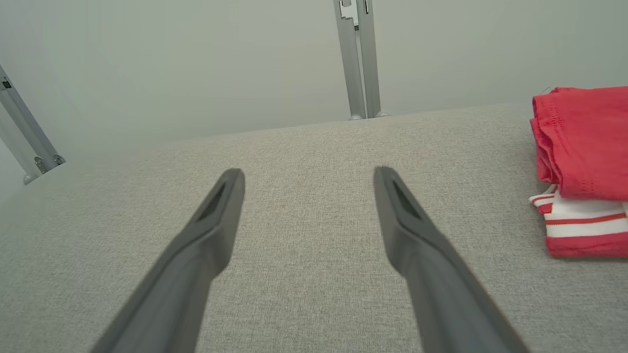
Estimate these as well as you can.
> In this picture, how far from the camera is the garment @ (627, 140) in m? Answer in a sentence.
The depth is 0.249 metres.
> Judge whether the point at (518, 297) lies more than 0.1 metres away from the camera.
Yes.
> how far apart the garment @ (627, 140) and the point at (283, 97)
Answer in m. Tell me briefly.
Around 0.654 metres.
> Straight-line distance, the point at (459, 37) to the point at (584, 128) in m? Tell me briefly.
Estimated: 0.467 metres.
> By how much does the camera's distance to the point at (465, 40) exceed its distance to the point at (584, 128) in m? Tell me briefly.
0.389 metres behind.
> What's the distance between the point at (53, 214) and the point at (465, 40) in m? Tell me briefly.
approx 0.793 metres
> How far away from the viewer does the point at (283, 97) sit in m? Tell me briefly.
Estimated at 0.797 metres.
